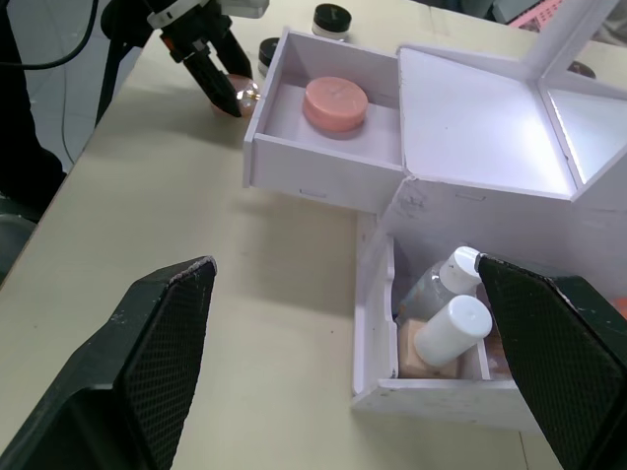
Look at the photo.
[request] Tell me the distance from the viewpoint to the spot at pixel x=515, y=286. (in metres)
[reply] approximately 0.085 m
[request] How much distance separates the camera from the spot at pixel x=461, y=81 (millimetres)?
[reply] approximately 317 mm
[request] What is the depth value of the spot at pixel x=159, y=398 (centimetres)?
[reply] approximately 6.6 cm
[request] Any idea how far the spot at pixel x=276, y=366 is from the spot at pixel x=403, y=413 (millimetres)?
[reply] approximately 95 mm
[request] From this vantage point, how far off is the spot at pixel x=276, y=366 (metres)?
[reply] approximately 0.277 m
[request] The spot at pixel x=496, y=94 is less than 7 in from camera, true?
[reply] no
